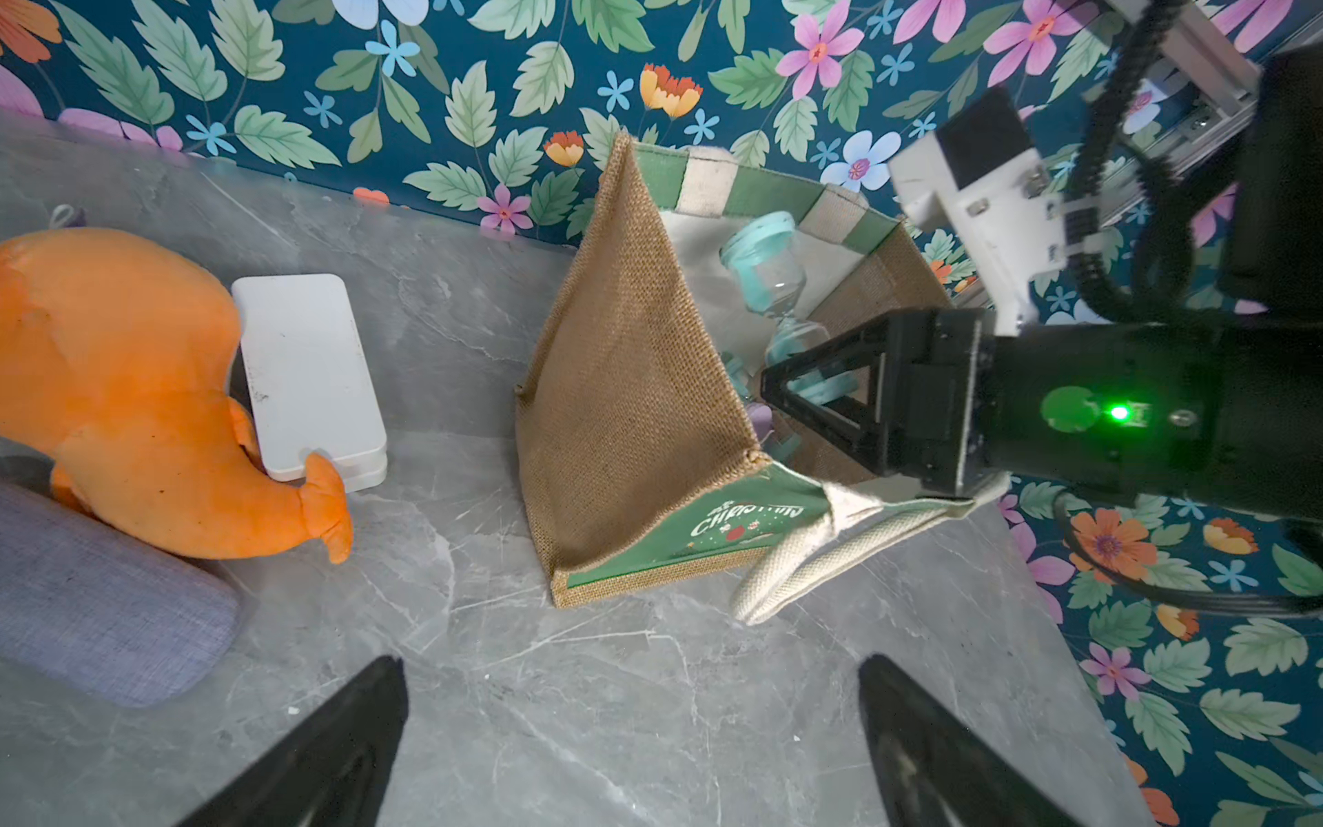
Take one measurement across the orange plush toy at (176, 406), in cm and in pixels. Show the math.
Real size ≈ 16.0 cm
Opposite edges: (176, 255), (176, 553)
Size in pixels = 553 - 255 = 298 px
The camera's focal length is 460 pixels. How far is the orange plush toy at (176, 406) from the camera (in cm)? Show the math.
Distance from the camera = focal length × real size / size in pixels = 460 × 16.0 / 298 = 24.7 cm
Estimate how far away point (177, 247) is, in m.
0.354
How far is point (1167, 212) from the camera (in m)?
0.142
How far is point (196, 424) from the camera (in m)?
0.255
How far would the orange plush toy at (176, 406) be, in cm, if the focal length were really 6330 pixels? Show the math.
Distance from the camera = focal length × real size / size in pixels = 6330 × 16.0 / 298 = 339.9 cm
